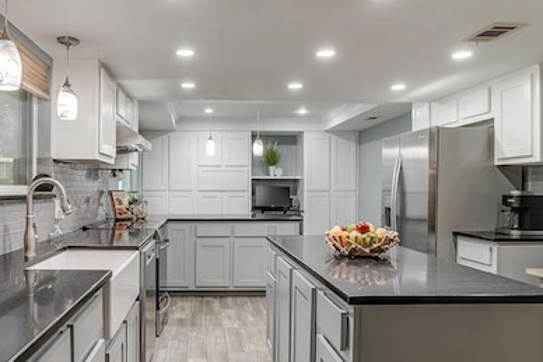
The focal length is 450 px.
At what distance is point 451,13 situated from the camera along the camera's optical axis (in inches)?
102

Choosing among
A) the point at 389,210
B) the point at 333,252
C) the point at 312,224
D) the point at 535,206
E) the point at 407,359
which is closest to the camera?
the point at 407,359

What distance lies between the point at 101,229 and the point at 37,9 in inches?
72.1

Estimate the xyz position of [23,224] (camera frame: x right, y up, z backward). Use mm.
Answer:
(-1439, -251, -2445)

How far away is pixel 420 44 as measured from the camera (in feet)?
10.3

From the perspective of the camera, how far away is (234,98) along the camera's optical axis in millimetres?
4825

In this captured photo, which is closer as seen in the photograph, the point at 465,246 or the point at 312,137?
the point at 465,246

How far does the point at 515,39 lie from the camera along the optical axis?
3102mm

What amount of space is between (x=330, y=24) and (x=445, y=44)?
902 millimetres

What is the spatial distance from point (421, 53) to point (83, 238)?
2667 millimetres

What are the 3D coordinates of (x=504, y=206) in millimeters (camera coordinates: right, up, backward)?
(1972, -223, -4209)

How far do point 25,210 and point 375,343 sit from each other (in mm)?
2010

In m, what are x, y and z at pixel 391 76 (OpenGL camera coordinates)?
(0.98, 0.88, -4.01)

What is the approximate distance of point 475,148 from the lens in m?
4.28

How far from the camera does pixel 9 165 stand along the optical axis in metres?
2.48

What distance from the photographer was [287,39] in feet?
9.68

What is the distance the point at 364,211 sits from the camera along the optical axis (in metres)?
7.67

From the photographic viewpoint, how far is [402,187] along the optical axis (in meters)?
4.73

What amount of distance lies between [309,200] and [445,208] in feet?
11.8

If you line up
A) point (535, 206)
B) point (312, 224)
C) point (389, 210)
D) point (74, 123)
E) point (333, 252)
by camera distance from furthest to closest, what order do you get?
point (312, 224), point (389, 210), point (535, 206), point (74, 123), point (333, 252)

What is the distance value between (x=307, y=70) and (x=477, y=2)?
59.5 inches

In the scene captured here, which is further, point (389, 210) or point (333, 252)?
point (389, 210)

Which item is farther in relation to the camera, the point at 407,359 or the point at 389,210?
the point at 389,210
